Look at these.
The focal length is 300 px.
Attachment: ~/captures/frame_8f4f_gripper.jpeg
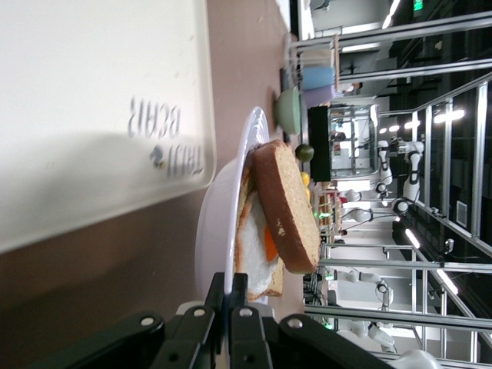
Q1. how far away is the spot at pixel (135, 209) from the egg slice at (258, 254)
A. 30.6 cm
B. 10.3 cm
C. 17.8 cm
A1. B

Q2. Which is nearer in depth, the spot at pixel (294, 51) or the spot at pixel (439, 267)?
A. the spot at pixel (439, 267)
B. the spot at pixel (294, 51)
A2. B

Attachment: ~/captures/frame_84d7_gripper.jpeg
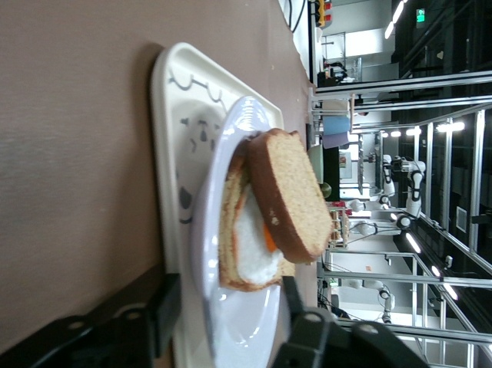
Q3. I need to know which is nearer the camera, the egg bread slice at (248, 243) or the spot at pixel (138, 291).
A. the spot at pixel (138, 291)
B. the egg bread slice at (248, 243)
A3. A

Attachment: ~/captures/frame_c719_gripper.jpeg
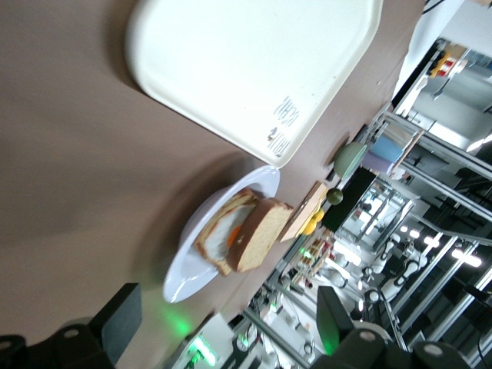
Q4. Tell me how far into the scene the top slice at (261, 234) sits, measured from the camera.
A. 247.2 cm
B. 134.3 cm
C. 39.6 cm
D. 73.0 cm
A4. C

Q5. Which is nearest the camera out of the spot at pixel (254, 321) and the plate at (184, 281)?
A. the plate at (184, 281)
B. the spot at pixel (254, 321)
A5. A

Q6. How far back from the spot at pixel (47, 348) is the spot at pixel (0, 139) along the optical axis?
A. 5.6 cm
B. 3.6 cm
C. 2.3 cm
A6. B

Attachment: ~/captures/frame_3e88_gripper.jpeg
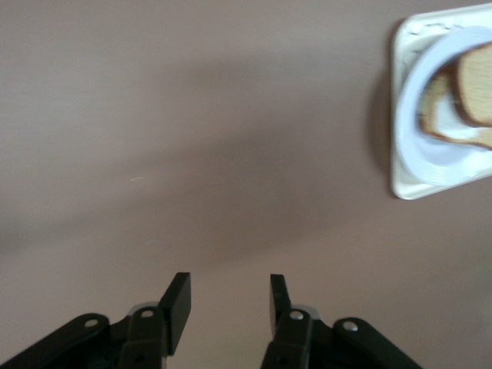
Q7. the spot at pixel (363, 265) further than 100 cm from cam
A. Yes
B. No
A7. B

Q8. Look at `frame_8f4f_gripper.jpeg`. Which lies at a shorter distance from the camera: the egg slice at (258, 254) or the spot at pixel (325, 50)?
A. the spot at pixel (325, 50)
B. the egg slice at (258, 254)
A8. B

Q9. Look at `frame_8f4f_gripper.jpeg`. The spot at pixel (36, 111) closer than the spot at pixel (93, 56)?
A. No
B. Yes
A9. B

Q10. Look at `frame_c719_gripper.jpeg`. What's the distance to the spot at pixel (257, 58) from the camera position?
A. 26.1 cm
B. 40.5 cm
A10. A

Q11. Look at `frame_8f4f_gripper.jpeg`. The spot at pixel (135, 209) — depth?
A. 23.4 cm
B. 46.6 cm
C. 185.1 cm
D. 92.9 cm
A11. A

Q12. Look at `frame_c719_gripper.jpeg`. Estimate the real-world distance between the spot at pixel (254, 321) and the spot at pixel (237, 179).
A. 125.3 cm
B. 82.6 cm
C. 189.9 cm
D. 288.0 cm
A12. A

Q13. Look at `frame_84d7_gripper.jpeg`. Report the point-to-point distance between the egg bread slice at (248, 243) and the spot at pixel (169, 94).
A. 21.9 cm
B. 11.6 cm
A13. B

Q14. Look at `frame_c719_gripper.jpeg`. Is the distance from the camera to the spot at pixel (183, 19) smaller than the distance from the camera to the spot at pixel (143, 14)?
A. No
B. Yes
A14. A

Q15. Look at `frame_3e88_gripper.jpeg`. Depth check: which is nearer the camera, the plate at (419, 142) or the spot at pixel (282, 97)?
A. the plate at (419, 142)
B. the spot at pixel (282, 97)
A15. B

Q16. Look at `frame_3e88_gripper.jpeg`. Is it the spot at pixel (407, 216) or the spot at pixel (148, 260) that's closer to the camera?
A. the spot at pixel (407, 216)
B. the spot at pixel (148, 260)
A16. B

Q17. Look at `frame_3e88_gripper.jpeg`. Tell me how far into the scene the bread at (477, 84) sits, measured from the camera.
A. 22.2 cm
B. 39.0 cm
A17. B

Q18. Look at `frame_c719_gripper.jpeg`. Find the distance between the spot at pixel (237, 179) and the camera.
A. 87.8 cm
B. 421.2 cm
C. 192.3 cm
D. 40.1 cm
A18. D

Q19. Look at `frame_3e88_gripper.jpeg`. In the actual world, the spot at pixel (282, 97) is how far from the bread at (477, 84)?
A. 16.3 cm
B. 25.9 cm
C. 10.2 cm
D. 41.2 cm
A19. B

